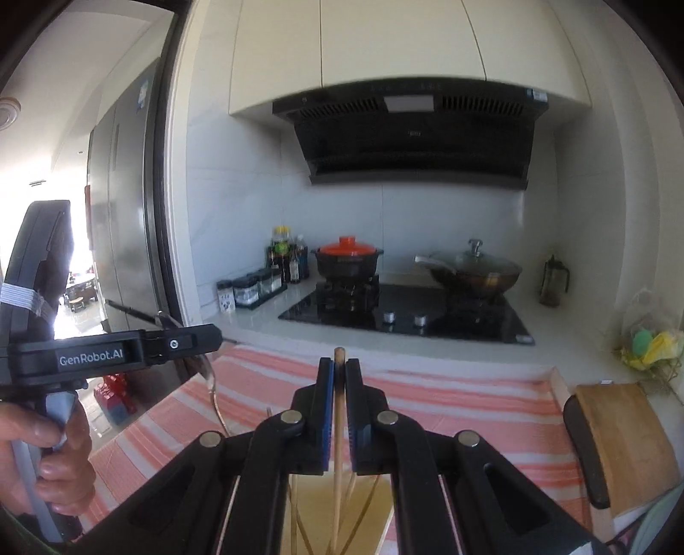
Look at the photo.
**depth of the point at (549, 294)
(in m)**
0.787 metres.

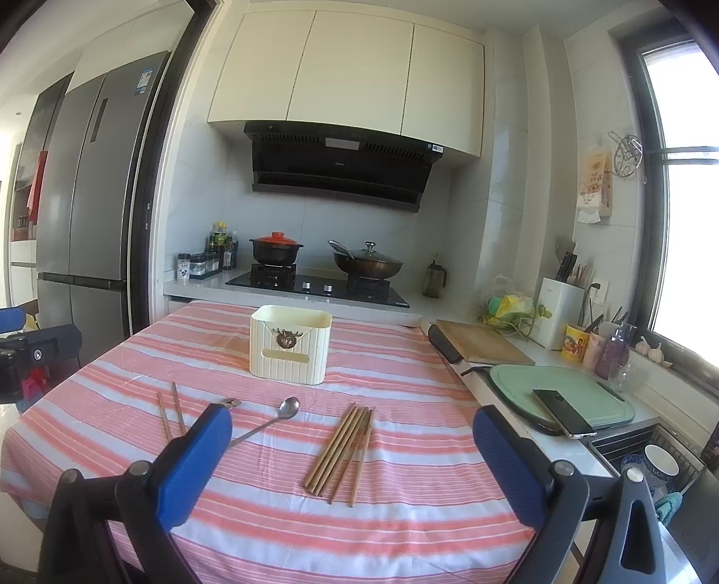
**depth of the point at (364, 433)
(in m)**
0.440 metres.

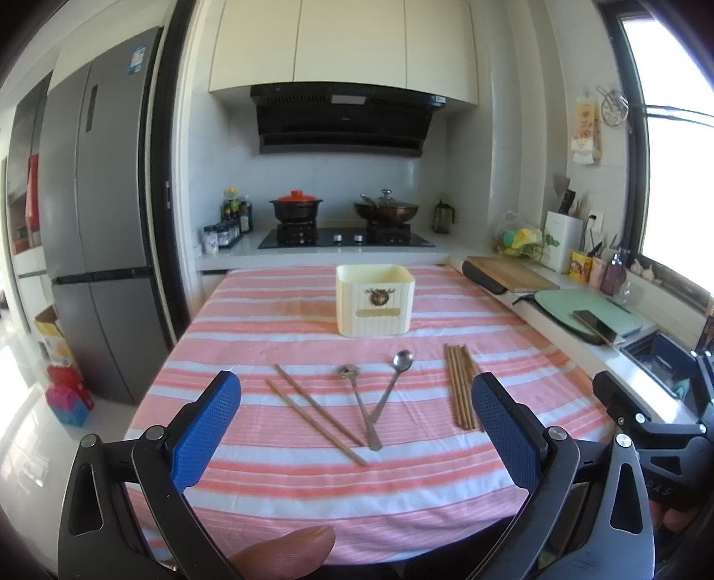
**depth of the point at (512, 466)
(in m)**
0.067 metres.

